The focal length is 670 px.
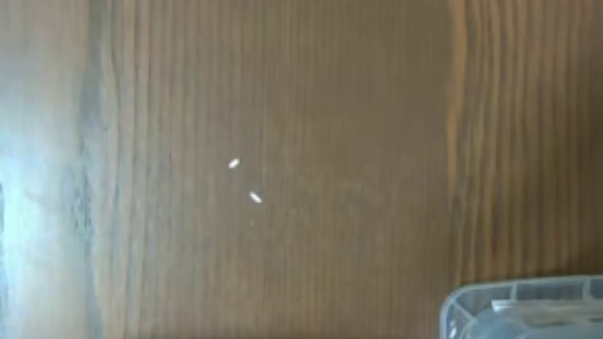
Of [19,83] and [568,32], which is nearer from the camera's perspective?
[19,83]

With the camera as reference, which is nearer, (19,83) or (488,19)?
(19,83)

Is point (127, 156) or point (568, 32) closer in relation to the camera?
point (127, 156)

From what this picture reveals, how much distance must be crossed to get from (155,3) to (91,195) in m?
0.106

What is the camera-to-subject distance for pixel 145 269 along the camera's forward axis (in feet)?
1.185

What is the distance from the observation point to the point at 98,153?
35.8cm

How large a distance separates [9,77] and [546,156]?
29.6cm

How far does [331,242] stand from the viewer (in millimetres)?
372

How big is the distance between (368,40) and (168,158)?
0.127 meters

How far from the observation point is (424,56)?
1.237 feet

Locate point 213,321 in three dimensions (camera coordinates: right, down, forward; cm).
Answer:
(-4.5, 8.0, 36.5)

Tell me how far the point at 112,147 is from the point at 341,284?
0.142 m

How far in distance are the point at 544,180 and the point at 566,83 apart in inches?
2.37

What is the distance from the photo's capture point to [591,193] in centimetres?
38.9

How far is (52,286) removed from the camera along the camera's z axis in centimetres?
35.7

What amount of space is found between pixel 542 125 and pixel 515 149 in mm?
23

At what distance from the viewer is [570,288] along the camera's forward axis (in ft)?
1.252

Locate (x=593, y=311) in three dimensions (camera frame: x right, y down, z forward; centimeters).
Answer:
(16.6, 8.0, 36.6)

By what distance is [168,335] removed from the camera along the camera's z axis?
14.29 inches

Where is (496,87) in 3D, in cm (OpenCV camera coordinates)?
(11.5, -4.8, 38.2)

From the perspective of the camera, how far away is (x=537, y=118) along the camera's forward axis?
38.5 centimetres
